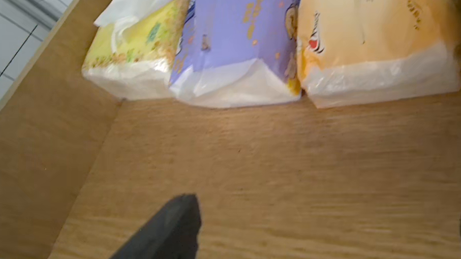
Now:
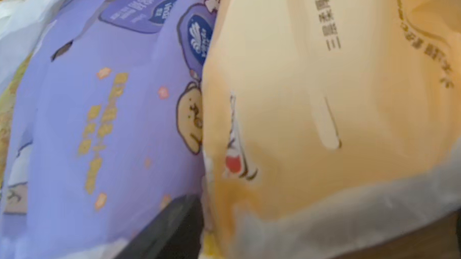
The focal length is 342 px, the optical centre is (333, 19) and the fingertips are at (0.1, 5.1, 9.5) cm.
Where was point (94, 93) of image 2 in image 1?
out of view
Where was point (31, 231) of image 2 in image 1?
[213, 53]
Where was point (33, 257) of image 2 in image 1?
[214, 63]
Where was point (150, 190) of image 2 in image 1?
[273, 47]
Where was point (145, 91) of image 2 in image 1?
[273, 2]
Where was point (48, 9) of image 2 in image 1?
out of view
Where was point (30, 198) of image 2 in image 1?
[211, 40]
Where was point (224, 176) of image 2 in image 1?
[307, 50]
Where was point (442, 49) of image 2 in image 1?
[420, 12]
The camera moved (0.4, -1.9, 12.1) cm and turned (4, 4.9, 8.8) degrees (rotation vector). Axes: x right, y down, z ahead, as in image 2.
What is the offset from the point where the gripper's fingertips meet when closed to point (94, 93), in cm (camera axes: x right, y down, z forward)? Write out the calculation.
Match in image 1: out of view, so can't triangulate
Depth ~ 12.2 cm
Right of the camera = (x - centre x) * depth / focal length = (94 - 333) * 12.2 / 342 = -8.5 cm
Down from the camera = (y - centre y) * depth / focal length = (93 - 19) * 12.2 / 342 = 2.6 cm
From the fingertips = (right, down, depth) - fingertips = (-8.5, 2.6, 12.2) - (0.1, 5.1, 9.5) = (-8.6, -2.5, 2.7) cm
Is that point where the fingertips would close? no
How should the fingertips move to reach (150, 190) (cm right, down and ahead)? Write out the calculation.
Match in image 1: (273, 47)
Lens distortion: small, but non-square pixels can throw off triangulation
Depth ~ 10.4 cm
Right of the camera ~ -5.6 cm
Down from the camera ~ 4.9 cm
From the fingertips = (right, down, depth) - fingertips = (-5.6, 4.9, 10.4) - (0.1, 5.1, 9.5) = (-5.7, -0.2, 0.9) cm
Is that point where the fingertips would close? no
